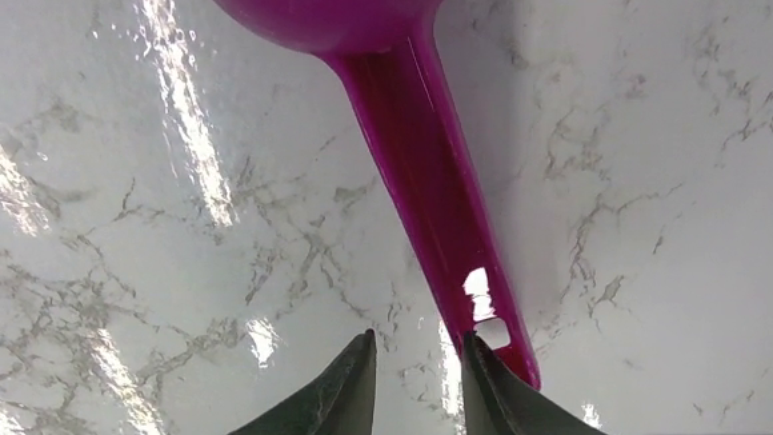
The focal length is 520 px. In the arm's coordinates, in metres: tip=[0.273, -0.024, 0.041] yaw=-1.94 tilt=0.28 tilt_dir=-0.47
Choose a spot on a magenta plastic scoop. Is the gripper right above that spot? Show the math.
Magenta plastic scoop: pixel (356, 11)
Spot straight below the gripper: (415, 281)
Offset right in the picture ≈ -0.011 m
Offset up in the picture ≈ 0.087 m
Picture right, in the arm's axes = (cos(yaw), sin(yaw)) = (cos(-1.94), sin(-1.94)) = (-0.361, -0.933)
Picture up, in the arm's axes = (-sin(yaw), cos(yaw)) = (0.933, -0.361)
Move = offset right * picture right + offset up * picture up = -0.011 * (-0.361, -0.933) + 0.087 * (0.933, -0.361) = (0.085, -0.021) m
Goal = tip + move = (0.273, -0.024) + (0.085, -0.021) = (0.358, -0.045) m
Distance to move = sqrt(0.085^2 + (-0.021)^2) = 0.088 m
Lined up (within 0.02 m)? 0.088 >= 0.02, so no
